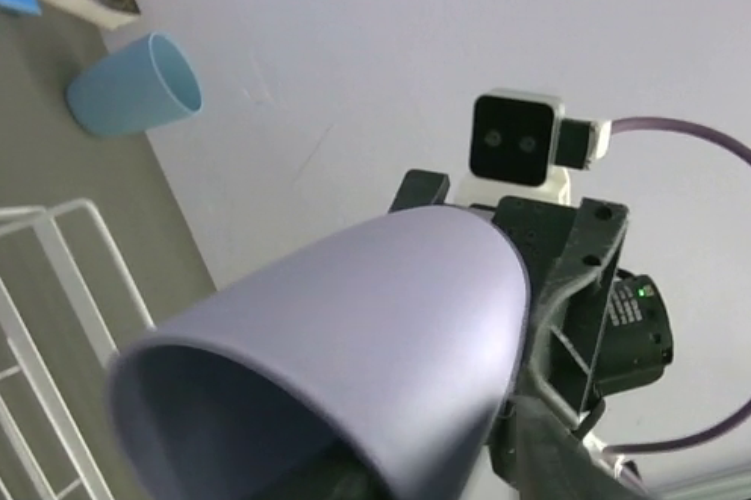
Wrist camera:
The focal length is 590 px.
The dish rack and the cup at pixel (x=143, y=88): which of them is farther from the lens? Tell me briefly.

The cup is the farther one.

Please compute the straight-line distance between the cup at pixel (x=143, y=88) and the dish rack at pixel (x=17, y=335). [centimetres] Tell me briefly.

Around 28.3 centimeters, point to point.

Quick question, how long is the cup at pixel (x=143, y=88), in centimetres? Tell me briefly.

Looks like 12.0 centimeters.

